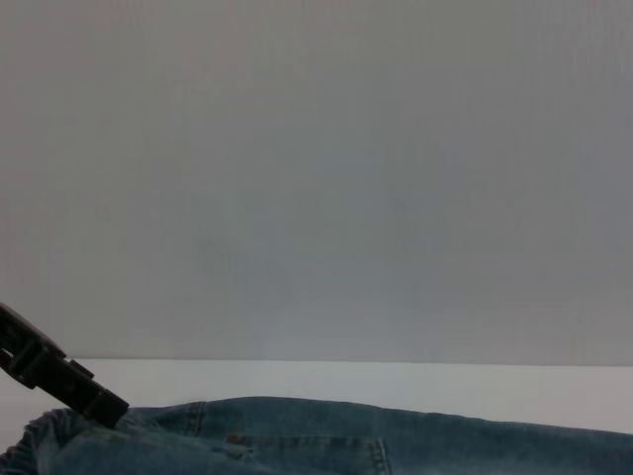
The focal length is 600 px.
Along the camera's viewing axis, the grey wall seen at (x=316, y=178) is 49.3cm out.
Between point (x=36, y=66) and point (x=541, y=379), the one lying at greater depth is point (x=36, y=66).
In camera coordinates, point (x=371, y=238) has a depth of 49.3cm.
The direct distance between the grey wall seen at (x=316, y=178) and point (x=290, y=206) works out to 3.6cm.
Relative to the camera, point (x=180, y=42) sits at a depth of 49.1cm.
